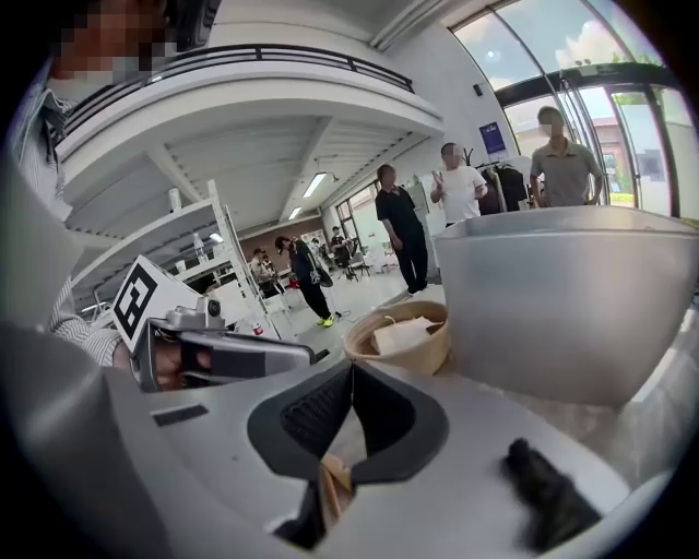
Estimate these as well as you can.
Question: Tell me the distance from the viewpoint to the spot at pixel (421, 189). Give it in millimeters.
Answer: The range from the camera to the spot at pixel (421, 189) is 2574 millimeters.

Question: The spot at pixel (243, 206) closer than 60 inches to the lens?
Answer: No

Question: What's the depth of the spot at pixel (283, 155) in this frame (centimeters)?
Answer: The depth of the spot at pixel (283, 155) is 220.1 centimeters.

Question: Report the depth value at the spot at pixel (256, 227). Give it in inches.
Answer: The spot at pixel (256, 227) is at a depth of 193.6 inches.

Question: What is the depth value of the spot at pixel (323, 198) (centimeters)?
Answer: From the viewpoint of this photo, the spot at pixel (323, 198) is 516.4 centimeters away.

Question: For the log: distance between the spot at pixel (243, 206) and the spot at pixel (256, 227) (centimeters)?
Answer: The vector from the spot at pixel (243, 206) to the spot at pixel (256, 227) has a length of 145.2 centimeters.

